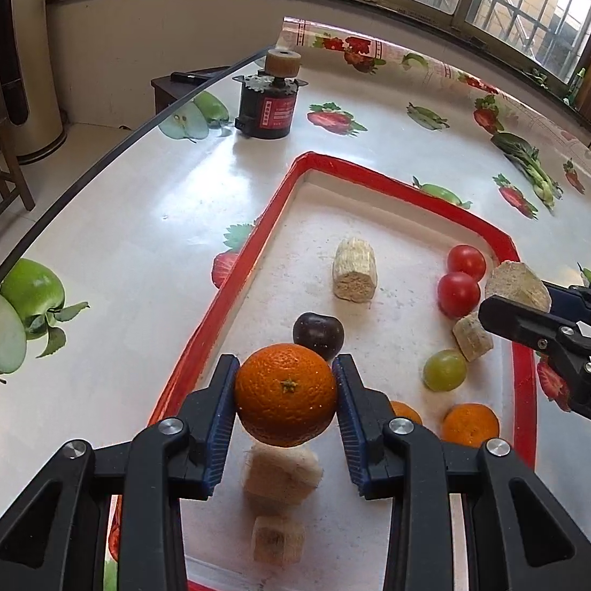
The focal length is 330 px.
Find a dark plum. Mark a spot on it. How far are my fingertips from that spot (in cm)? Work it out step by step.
Where the fingertips would meet: at (283, 364), depth ≈ 13.1 cm
Dark plum: at (319, 335), depth ≈ 16.8 cm
Ahead = object depth − fingertip depth = 16.8 − 13.1 = 3.7 cm
Right of the fingertips ≈ 1.8 cm
Down from the fingertips ≈ -0.6 cm
Straight-line distance = √(ahead² + right² + down²) = √(3.7² + 1.8² + (-0.6)²) = 4.2 cm
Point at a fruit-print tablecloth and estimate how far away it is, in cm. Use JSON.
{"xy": [114, 249], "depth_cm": 20.1}
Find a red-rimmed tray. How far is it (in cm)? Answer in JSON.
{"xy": [269, 206], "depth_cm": 20.8}
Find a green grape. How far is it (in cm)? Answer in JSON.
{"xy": [444, 369], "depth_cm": 16.8}
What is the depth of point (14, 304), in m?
0.151
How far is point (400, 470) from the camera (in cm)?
6.5
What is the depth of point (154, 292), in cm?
19.2
